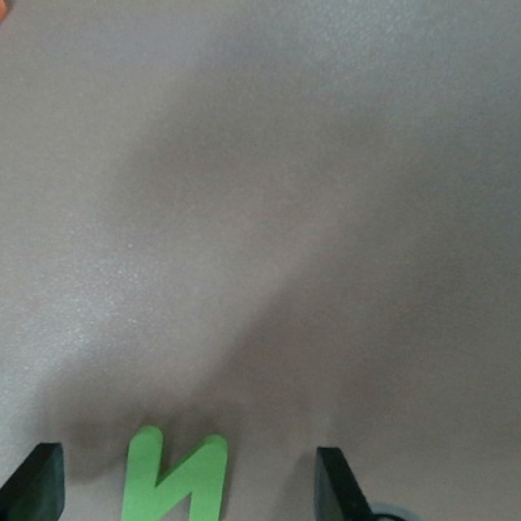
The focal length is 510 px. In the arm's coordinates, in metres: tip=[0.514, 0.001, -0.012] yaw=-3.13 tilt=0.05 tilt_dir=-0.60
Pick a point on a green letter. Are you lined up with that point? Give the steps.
Green letter: at (197, 475)
Spot straight below the gripper: (189, 477)
Offset right in the image ~ 0.004 m
Offset up in the image ~ 0.006 m
Image right, in the arm's axes = (cos(yaw), sin(yaw)) = (cos(-3.13), sin(-3.13)) = (-1.000, -0.012)
Image up, in the arm's axes = (-sin(yaw), cos(yaw)) = (0.012, -1.000)
Move = offset right * image right + offset up * image up = 0.004 * (-1.000, -0.012) + 0.006 * (0.012, -1.000) = (-0.004, -0.006) m
Goal = tip + move = (0.514, 0.001) + (-0.004, -0.006) = (0.510, -0.005) m
Length of the move = sqrt((-0.004)**2 + (-0.006)**2) = 0.007 m
Lined up (within 0.02 m)? 0.007 < 0.02, so yes
